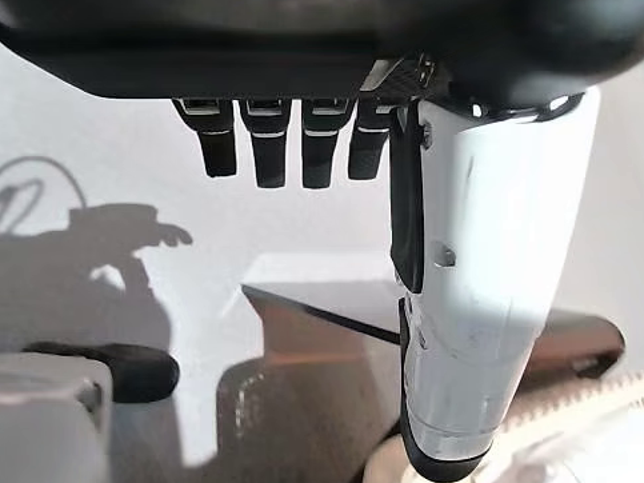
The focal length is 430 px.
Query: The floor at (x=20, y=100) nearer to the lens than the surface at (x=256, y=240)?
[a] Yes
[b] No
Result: a
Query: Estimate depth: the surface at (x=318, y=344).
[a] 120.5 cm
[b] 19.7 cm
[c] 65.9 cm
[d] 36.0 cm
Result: c
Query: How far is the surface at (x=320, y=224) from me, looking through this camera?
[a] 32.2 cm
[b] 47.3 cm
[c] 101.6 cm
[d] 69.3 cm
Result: d
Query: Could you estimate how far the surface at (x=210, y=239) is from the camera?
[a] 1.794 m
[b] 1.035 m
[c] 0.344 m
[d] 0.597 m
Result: d
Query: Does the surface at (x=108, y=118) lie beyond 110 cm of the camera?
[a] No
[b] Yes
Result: a
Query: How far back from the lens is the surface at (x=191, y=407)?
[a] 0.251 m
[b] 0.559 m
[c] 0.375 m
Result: b
